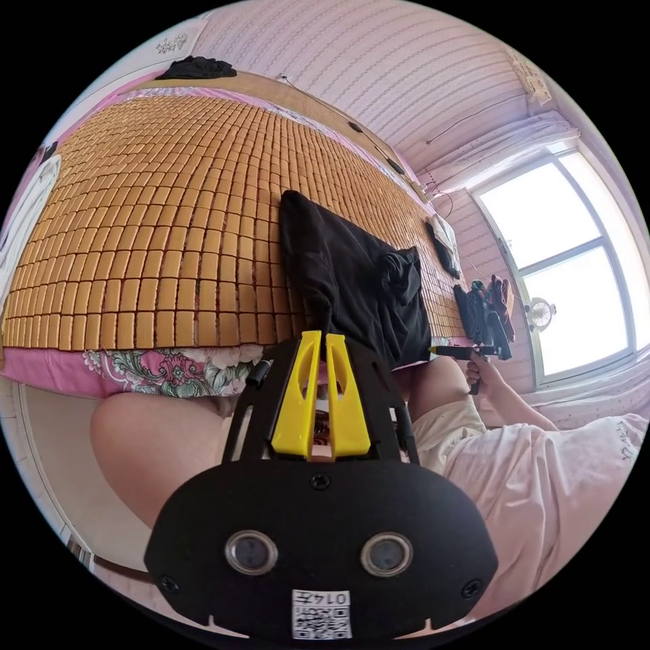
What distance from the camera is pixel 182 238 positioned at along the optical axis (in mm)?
186

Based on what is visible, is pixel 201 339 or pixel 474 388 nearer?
pixel 201 339

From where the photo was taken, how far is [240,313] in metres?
0.22

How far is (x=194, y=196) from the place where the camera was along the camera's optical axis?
0.657 feet

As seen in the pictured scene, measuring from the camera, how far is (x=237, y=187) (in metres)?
0.25

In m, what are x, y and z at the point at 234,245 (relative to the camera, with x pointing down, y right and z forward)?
(-0.118, -0.127, 0.228)

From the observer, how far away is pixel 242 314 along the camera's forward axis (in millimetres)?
218

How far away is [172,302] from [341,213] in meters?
0.39

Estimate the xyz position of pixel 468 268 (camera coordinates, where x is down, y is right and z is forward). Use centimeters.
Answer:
(-62.6, 138.2, 152.8)

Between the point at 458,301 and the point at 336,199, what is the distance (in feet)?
2.46

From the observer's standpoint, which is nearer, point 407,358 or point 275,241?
point 275,241

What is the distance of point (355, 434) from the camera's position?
6.5 centimetres

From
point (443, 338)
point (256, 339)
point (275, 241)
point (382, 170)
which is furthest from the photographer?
point (382, 170)

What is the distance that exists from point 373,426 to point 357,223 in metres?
0.48

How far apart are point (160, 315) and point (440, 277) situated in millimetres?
909

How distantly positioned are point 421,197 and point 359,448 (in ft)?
5.16

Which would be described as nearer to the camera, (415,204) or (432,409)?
(432,409)

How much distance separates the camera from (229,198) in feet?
0.77

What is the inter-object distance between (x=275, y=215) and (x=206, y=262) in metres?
0.15

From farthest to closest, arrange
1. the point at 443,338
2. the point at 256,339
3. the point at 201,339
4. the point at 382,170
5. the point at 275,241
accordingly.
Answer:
the point at 382,170 → the point at 443,338 → the point at 275,241 → the point at 256,339 → the point at 201,339

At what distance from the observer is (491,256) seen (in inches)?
53.22

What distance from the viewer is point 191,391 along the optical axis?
0.18m

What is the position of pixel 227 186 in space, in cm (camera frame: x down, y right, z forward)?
(-23.9, -16.6, 23.4)
